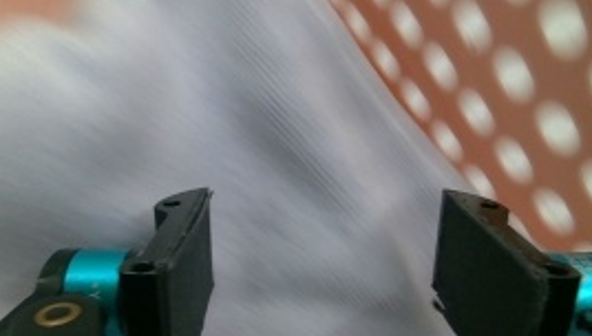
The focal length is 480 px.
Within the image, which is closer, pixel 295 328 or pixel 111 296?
pixel 111 296

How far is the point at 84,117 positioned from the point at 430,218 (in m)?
0.118

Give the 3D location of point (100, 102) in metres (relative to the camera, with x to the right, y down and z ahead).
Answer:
(-0.063, -0.021, 0.154)

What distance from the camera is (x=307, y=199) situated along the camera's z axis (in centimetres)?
16.3

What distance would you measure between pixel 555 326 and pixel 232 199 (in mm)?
107

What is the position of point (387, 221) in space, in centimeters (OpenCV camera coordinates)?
(3.1, 1.8, 16.2)

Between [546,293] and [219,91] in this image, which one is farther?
[219,91]

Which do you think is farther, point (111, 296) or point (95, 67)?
point (95, 67)

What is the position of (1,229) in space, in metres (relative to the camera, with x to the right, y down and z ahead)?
(-0.088, 0.018, 0.138)

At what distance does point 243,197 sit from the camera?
16.1cm

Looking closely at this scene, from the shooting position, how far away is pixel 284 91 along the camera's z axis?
168 millimetres

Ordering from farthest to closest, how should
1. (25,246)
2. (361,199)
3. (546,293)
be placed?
1. (361,199)
2. (25,246)
3. (546,293)

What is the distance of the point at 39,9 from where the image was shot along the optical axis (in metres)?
0.164

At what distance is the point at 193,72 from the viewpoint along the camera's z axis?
0.169 meters

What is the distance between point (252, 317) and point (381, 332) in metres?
0.043

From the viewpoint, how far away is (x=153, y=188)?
0.509ft

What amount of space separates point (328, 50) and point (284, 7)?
0.022m

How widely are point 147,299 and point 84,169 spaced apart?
8.7cm

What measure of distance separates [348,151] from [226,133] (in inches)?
1.65

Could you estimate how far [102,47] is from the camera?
0.529ft

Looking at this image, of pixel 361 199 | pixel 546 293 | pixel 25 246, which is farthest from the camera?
pixel 361 199

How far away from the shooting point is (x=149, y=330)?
2.95 inches

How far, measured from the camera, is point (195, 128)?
0.164 metres
